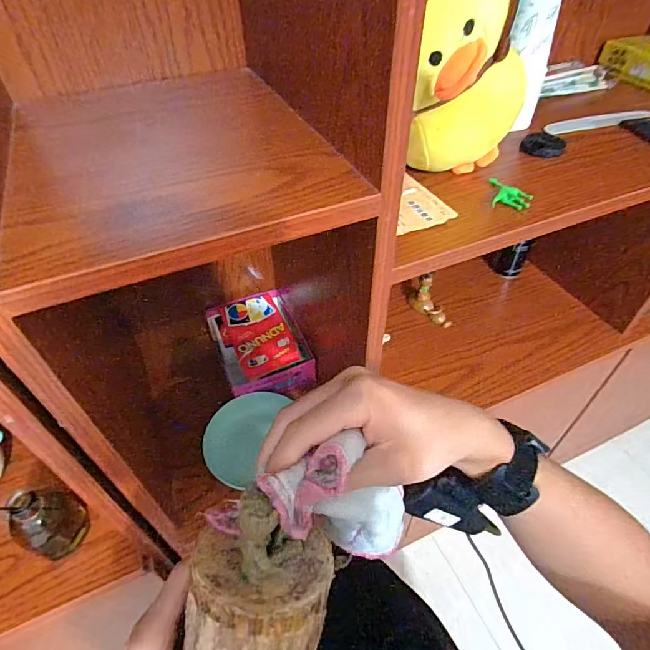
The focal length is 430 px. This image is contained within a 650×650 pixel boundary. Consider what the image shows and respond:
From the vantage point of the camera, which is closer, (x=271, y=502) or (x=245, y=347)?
(x=271, y=502)

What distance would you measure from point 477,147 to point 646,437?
1.212 meters

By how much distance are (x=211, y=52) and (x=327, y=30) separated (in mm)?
128

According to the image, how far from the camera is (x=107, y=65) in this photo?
43.9cm

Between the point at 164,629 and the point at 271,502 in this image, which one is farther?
the point at 164,629

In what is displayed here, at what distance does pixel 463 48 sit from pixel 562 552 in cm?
36.7

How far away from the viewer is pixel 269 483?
20.8cm

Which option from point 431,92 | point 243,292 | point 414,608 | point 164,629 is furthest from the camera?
point 243,292

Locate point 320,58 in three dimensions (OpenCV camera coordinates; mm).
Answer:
(-5, -298, 481)

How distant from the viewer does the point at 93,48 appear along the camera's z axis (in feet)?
1.397

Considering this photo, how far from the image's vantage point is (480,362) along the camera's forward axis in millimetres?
701

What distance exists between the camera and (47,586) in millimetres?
493

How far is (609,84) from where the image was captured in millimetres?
643

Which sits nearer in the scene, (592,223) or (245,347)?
(245,347)

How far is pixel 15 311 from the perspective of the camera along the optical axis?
0.248 m

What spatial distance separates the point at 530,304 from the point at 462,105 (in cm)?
52.4

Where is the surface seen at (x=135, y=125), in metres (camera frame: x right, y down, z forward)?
(-0.210, -0.221, 0.477)

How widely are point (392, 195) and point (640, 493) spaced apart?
4.476 ft

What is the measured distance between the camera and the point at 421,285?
2.460ft

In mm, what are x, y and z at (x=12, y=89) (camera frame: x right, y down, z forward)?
(-301, -227, 414)

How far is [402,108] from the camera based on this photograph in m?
0.264

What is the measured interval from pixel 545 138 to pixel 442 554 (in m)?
0.869

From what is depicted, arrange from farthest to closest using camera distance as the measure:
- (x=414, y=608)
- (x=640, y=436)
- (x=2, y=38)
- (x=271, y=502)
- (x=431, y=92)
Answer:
(x=640, y=436), (x=414, y=608), (x=2, y=38), (x=431, y=92), (x=271, y=502)
